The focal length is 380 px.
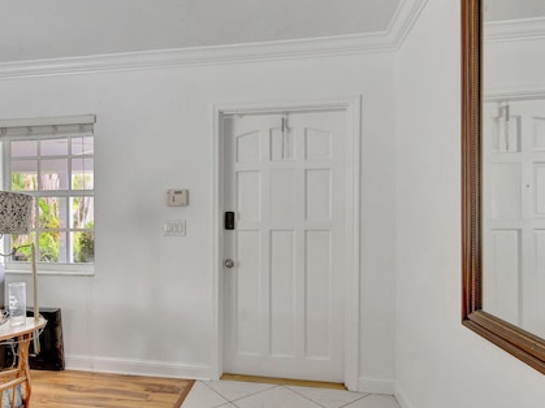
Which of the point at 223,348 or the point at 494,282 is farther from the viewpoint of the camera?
the point at 223,348

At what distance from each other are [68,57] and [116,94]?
0.42 metres

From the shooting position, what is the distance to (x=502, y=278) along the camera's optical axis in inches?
49.7

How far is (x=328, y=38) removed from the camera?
2506 mm

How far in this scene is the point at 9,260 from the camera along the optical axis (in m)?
2.82

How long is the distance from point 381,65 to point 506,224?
1.61 m

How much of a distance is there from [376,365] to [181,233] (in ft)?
5.14

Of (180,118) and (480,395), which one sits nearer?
(480,395)

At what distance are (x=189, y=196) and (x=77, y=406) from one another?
1483 millimetres

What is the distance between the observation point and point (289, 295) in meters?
2.62

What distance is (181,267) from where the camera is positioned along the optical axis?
2.60 metres

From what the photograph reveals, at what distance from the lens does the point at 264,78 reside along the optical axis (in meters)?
2.60

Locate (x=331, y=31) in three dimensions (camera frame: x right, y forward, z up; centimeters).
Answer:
(35, 244, 106)

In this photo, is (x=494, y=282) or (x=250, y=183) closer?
(x=494, y=282)

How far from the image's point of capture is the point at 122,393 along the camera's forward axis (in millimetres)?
2313

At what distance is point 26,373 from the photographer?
1.95m

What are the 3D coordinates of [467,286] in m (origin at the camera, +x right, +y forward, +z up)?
(0.71, 1.45, -0.31)

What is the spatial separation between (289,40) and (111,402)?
8.39ft

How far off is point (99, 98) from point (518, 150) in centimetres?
255

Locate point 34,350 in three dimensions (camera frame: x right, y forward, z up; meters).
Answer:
(-1.74, 2.54, -1.07)

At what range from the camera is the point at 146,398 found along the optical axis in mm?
2265
